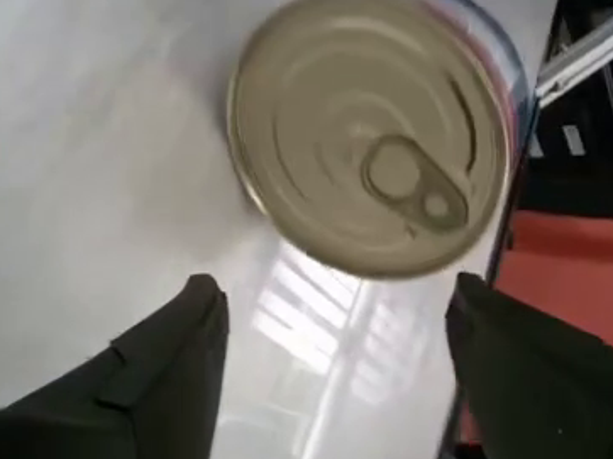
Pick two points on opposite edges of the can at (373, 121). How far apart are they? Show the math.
True size ~ 8.4 cm
Opposite edges: (238, 66), (508, 176)
Size in the image = sqrt((508 - 238)**2 + (176 - 66)**2) = 292 px
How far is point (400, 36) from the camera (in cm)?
13.3
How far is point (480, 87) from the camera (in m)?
0.130
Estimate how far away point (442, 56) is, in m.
0.131
